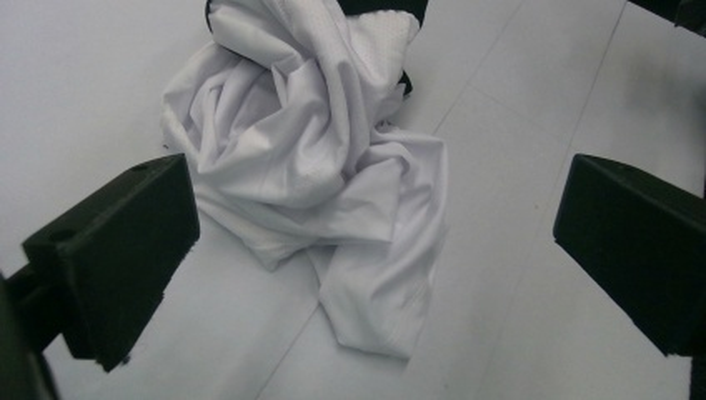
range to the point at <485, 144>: 26.2 centimetres
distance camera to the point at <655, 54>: 35.9 centimetres
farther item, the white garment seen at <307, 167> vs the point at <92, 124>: the point at <92, 124>
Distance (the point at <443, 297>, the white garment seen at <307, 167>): 10.9 centimetres
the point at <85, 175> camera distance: 19.7 centimetres
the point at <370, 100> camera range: 17.0 centimetres
